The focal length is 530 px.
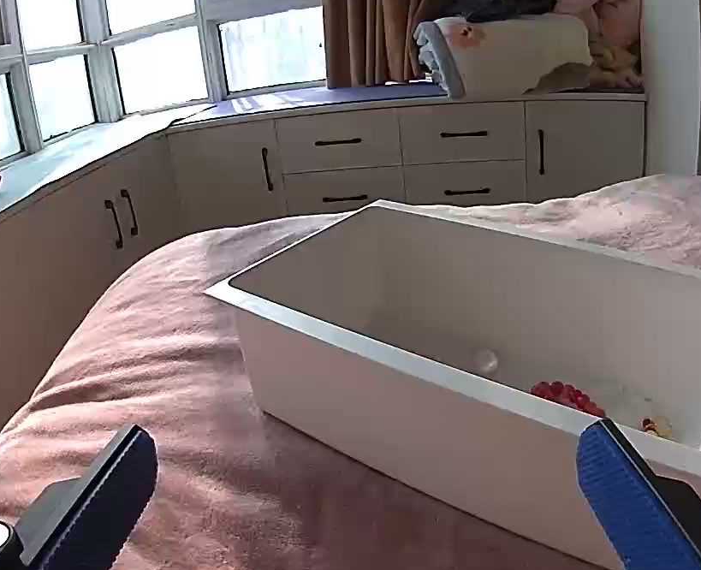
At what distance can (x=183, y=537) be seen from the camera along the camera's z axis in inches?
10.62

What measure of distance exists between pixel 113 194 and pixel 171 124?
0.400m

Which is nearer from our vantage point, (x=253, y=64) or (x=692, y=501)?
(x=692, y=501)

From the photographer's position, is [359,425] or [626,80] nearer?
[359,425]

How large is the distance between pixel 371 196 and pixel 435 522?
131.7 centimetres

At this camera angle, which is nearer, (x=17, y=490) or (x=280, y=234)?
(x=17, y=490)

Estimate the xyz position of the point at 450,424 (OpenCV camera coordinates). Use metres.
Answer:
(0.046, 0.064, 0.234)

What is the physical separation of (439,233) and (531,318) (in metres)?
0.094

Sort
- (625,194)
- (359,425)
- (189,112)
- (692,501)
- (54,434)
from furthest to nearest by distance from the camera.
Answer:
(189,112)
(625,194)
(54,434)
(359,425)
(692,501)

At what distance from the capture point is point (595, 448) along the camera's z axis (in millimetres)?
102

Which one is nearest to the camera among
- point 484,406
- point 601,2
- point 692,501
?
point 692,501

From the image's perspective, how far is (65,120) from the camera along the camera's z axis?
6.188 ft

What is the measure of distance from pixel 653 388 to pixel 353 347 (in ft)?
0.738

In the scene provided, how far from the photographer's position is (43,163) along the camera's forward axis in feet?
4.298

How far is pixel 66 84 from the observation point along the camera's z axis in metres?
1.874

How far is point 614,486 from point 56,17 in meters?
2.382

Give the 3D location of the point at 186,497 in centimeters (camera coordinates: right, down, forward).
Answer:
(-10.2, 13.1, 29.5)

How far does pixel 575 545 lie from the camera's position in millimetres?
220

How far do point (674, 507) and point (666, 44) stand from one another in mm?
1401

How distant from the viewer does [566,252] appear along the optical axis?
33.0 centimetres

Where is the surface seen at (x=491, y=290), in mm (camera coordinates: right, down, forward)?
(104, 4, 380)

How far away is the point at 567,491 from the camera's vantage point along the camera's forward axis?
0.205 metres

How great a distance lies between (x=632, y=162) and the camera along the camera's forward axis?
53.25 inches
